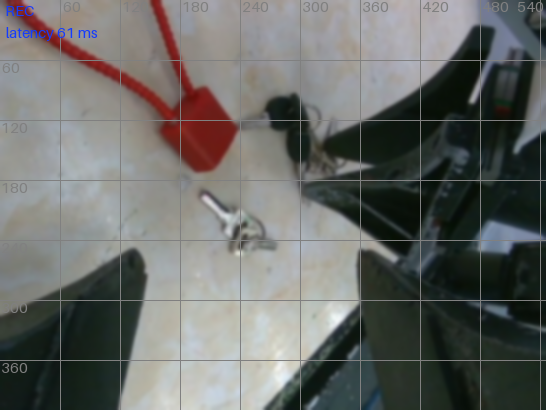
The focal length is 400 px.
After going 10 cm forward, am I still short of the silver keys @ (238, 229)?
No

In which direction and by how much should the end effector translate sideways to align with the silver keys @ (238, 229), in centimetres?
About 0.8 cm to the left.

